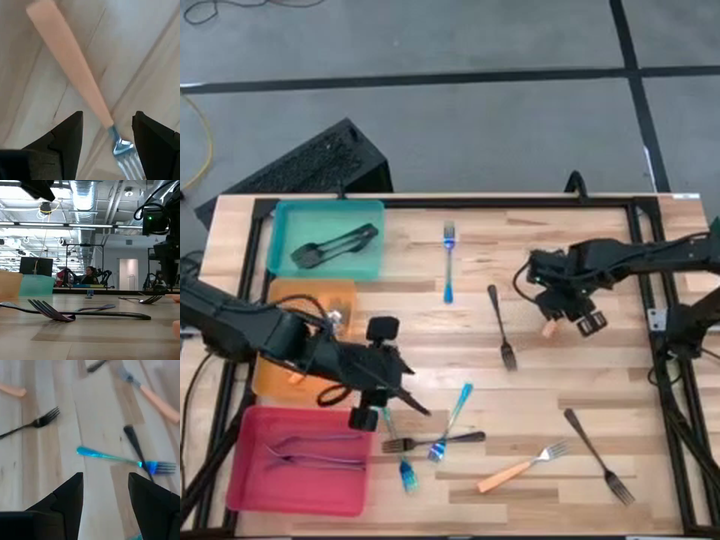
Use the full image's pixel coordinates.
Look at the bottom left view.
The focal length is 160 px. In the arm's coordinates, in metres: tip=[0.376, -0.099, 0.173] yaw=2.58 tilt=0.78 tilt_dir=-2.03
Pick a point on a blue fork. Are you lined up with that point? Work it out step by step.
Blue fork: pixel (124, 460)
Spot straight below the gripper: (108, 506)
Gap right in the image ≈ 0.033 m
Gap up in the image ≈ 0.080 m
Image right, in the arm's axes = (cos(yaw), sin(yaw)) = (cos(2.58), sin(2.58)) = (-0.846, 0.533)
Image up, in the arm's axes = (-sin(yaw), cos(yaw)) = (-0.533, -0.846)
Move = gap right · image right + gap up · image up = 0.033 · (-0.846, 0.533) + 0.080 · (-0.533, -0.846) = (-0.071, -0.050) m
Target = tip + move = (0.376, -0.099) + (-0.071, -0.050) = (0.305, -0.149) m
Distance to move = √((-0.071)² + (-0.050)²) = 0.087 m
Lined up (within 0.02 m)? 0.087 ≥ 0.02, so no
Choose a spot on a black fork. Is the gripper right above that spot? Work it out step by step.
Black fork: pixel (12, 432)
Spot straight below the gripper: (108, 506)
Gap right in the image ≈ -0.199 m
Gap up in the image ≈ 0.153 m
Image right, in the arm's axes = (cos(yaw), sin(yaw)) = (cos(2.58), sin(2.58)) = (-0.846, 0.533)
Image up, in the arm's axes = (-sin(yaw), cos(yaw)) = (-0.533, -0.846)
Move = gap right · image right + gap up · image up = -0.199 · (-0.846, 0.533) + 0.153 · (-0.533, -0.846) = (0.087, -0.236) m
Target = tip + move = (0.376, -0.099) + (0.087, -0.236) = (0.463, -0.335) m
Distance to move = √(0.087² + (-0.236)²) = 0.252 m
Lined up (within 0.02 m)? 0.252 ≥ 0.02, so no
